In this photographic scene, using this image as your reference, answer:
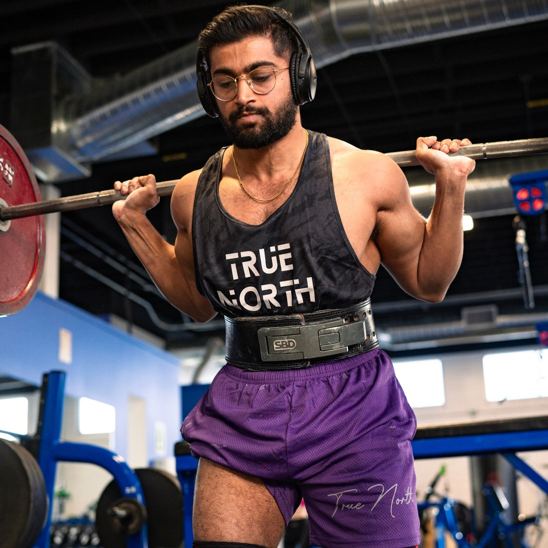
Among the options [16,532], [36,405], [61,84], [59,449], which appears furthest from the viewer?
[36,405]

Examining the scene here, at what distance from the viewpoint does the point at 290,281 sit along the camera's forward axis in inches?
61.1

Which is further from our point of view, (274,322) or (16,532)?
(16,532)

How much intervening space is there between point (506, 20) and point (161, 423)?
28.0 feet

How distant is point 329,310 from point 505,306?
42.0 ft

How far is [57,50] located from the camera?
5855 mm

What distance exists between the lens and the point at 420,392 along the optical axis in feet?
49.2

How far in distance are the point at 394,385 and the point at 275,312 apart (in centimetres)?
31

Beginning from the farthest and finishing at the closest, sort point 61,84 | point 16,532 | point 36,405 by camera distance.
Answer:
point 36,405
point 61,84
point 16,532

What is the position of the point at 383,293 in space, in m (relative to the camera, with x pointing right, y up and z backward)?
(1.96, -0.35, -12.81)

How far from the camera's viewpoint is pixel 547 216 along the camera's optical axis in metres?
9.47

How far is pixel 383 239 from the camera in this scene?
166 centimetres

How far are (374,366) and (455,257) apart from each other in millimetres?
311

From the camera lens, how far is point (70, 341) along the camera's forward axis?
817cm

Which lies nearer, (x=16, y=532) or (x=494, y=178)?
(x=16, y=532)

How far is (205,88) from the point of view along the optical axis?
167cm

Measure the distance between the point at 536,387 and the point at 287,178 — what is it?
542 inches

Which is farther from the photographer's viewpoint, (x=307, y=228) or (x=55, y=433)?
(x=55, y=433)

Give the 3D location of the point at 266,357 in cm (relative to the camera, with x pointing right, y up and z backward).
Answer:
(-2, -18, -157)

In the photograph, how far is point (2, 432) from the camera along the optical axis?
3.16 metres

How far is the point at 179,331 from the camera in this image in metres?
14.8

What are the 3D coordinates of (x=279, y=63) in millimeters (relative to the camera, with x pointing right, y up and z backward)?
(11, 465, -1585)

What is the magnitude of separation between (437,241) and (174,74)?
12.8 ft
